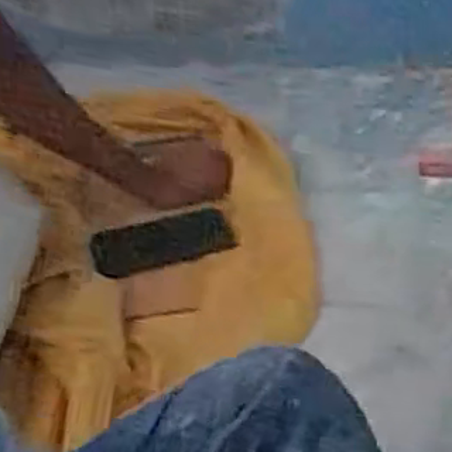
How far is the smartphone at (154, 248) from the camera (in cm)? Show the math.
Opposite edges: (92, 259), (230, 224)
Real size parallel to the image plane ≈ 16.5 cm
Size in pixels = √((230 − 92)² + (259 − 224)²) = 142 px
Focal length ≈ 850 px
Distance = focal length × real size / size in pixels = 850 × 16.5 / 142 = 98.8 cm
